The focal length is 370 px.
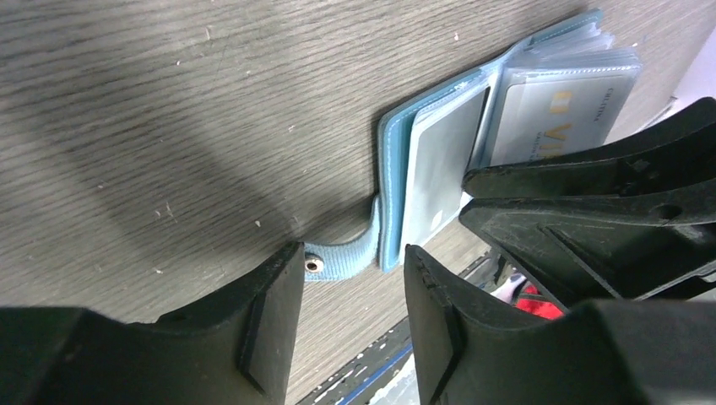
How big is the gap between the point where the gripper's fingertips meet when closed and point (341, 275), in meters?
0.020

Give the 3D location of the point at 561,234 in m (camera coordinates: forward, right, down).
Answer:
(0.167, 0.094, 0.013)

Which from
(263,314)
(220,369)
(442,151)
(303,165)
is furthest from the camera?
(442,151)

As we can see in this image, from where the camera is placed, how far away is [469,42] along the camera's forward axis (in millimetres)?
149

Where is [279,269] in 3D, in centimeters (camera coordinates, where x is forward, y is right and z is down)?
(10.9, -2.4, 1.9)

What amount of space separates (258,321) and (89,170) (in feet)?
0.175

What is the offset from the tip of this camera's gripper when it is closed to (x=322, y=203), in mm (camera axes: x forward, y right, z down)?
(-3, -12, -18)

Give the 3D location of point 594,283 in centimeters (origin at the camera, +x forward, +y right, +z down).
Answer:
(17.4, 11.4, 3.8)

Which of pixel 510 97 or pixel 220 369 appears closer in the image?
pixel 220 369

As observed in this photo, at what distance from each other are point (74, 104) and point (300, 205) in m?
0.076

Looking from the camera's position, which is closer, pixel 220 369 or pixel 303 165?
pixel 220 369

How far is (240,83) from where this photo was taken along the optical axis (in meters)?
0.097

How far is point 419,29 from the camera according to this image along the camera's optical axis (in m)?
0.127

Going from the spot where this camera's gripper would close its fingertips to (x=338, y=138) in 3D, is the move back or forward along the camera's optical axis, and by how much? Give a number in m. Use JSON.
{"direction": "back", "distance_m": 0.018}

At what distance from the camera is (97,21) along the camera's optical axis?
0.233ft

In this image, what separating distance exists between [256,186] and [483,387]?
0.289 ft

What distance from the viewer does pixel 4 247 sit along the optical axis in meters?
0.082

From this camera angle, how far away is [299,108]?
0.113 meters

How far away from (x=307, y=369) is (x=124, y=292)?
0.475ft

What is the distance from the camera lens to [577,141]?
192mm

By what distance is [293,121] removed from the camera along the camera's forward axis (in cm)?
11.5

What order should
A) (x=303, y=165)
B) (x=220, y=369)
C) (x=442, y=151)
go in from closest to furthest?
(x=220, y=369) → (x=303, y=165) → (x=442, y=151)

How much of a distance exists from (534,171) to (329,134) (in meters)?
0.121

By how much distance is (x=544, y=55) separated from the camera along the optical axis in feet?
0.573

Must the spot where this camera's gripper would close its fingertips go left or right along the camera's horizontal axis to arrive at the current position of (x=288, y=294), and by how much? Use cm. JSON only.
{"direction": "left", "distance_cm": 2.0}

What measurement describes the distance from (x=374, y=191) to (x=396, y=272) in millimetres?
81

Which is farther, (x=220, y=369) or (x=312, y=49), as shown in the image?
(x=312, y=49)
